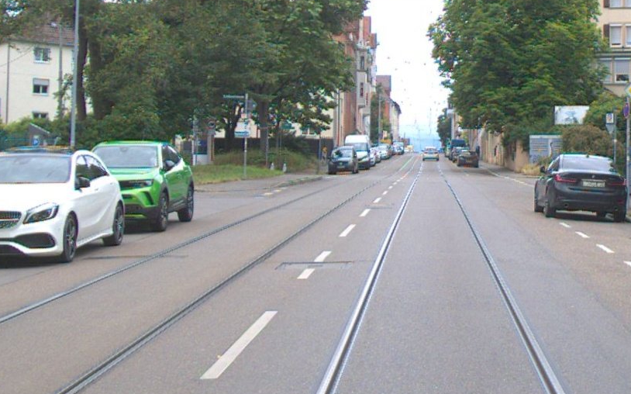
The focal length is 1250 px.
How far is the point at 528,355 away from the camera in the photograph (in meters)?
9.05

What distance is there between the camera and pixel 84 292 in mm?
13316

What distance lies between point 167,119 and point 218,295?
132 feet

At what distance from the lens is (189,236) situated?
70.6 ft

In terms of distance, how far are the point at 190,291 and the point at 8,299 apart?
1.77m

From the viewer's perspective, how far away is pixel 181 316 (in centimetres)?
1173

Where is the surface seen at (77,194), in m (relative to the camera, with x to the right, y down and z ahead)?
(-3.16, -0.04, 17.29)

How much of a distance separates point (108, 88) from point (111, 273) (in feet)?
120

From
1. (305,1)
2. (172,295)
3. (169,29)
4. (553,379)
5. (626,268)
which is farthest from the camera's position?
(305,1)

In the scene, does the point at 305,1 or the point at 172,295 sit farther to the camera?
the point at 305,1

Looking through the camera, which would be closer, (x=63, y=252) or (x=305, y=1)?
(x=63, y=252)

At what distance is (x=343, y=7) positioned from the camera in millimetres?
77440

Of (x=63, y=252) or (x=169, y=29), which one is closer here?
(x=63, y=252)

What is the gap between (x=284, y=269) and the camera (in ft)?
51.6

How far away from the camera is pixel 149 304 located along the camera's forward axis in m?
12.3

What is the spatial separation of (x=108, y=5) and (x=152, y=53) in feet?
9.32

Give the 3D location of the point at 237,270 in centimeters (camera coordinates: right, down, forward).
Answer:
(-94, 85, 1550)

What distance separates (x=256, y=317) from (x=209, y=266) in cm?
474

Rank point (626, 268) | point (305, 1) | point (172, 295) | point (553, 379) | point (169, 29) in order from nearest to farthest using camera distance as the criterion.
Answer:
point (553, 379), point (172, 295), point (626, 268), point (169, 29), point (305, 1)

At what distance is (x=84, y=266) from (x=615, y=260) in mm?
7178

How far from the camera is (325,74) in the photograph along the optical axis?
7723 cm

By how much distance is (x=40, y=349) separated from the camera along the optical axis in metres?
9.76

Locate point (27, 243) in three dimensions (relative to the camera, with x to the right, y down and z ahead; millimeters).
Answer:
(-3565, 548, 16196)
